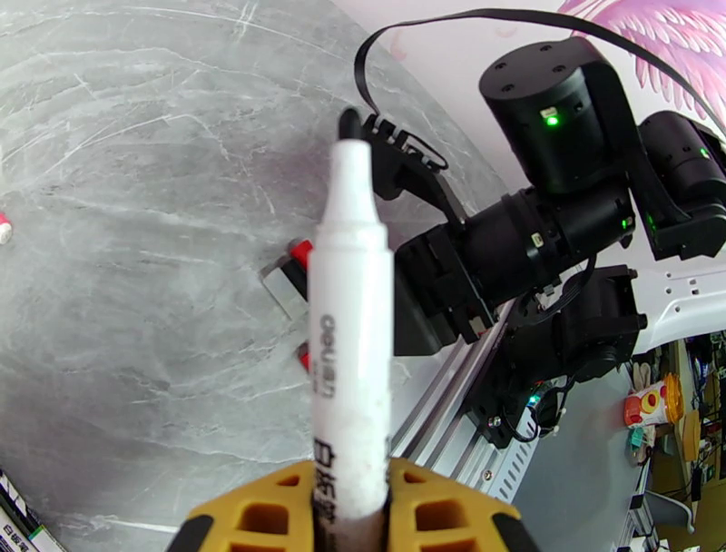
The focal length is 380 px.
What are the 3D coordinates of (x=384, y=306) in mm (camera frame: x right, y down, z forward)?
(5, 3, 63)

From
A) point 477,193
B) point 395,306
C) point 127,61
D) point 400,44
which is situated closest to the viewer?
point 395,306

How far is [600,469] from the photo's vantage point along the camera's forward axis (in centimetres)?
41.5

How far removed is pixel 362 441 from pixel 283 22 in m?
0.51

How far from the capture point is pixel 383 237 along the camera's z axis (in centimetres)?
6.3

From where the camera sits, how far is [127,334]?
196 mm

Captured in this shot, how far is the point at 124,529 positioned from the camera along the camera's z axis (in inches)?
5.84

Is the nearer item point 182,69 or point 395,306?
point 395,306

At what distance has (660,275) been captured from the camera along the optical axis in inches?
9.64

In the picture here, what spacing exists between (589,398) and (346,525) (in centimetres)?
52.9

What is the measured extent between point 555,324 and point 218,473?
308 millimetres

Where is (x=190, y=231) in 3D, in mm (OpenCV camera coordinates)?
(-113, -38, 242)

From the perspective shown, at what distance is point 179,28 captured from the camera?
0.30 m

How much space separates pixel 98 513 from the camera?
0.14 m

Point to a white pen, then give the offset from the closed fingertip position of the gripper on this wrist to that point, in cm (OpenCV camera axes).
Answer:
(349, 318), offset (-0.3, -4.3, -3.0)

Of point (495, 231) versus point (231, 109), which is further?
point (231, 109)

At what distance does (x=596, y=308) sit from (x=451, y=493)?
0.26 m

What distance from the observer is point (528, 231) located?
189mm
